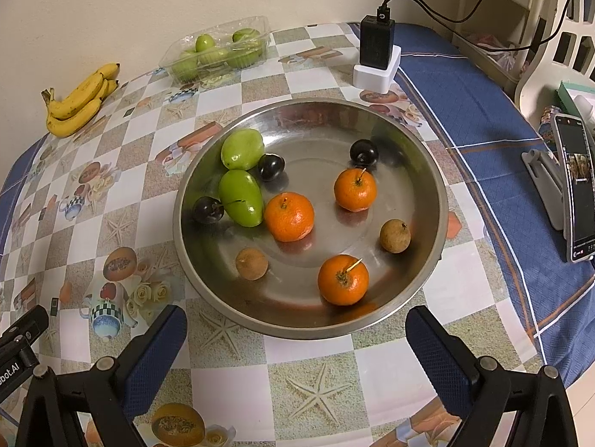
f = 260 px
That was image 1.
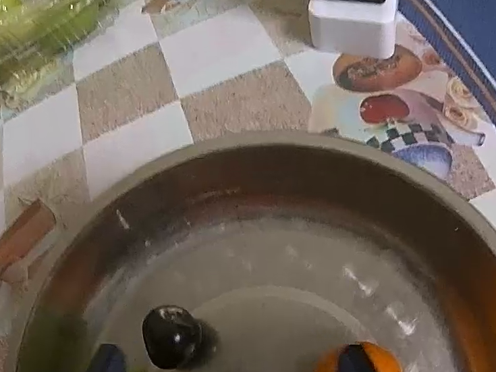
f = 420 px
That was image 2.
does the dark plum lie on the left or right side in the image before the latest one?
left
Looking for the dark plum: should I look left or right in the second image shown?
left
